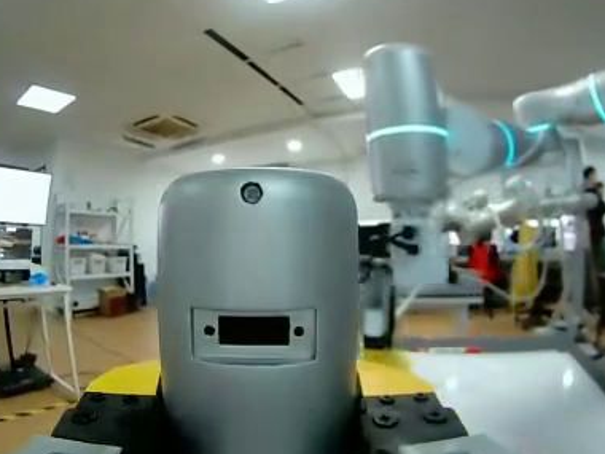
Q1. How far away does the spot at (210, 64) sit from the point where this was shot? Measure in m. Digits only.
A1. 2.77

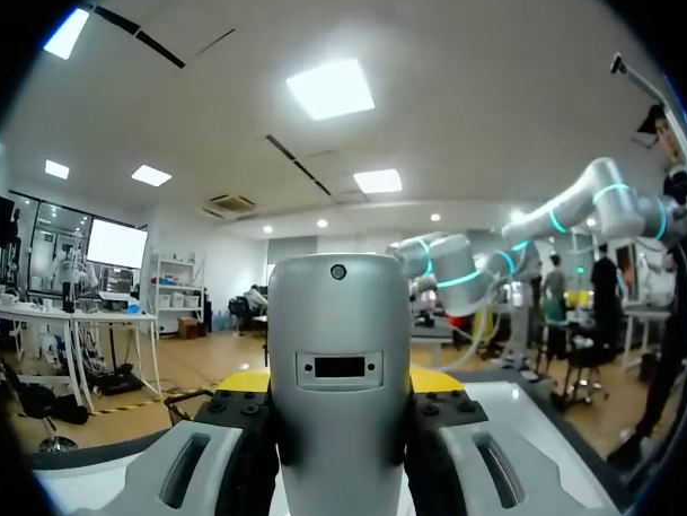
Q2. How far away does the spot at (197, 381) sit from the point where this was shot? Measure in m. Digits only.
A2. 1.94

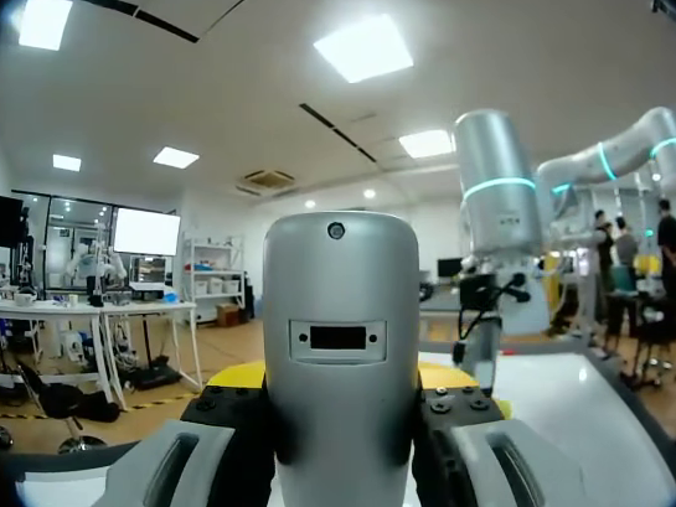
Q3. How far away does the spot at (515, 211) sit from the point where this was shot? Measure in m. Digits only.
A3. 0.24

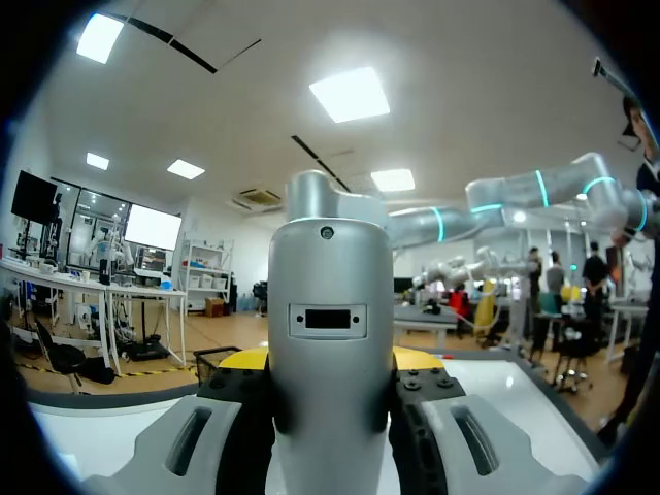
Q4. How far away does the spot at (318, 168) sit from the point where this was shot? Measure in m. Digits only.
A4. 3.12

